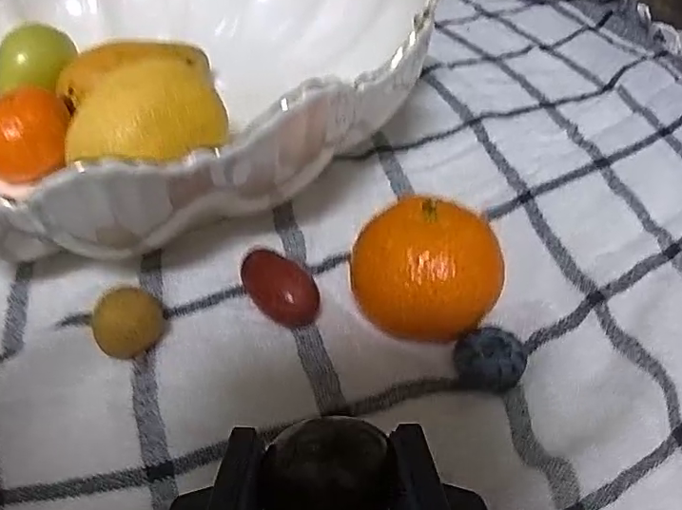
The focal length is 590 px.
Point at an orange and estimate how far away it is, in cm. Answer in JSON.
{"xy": [429, 268], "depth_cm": 16.5}
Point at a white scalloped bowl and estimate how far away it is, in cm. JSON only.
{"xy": [313, 37], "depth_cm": 30.5}
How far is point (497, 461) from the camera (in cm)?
15.4
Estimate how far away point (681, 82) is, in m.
0.292
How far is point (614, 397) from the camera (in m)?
0.165
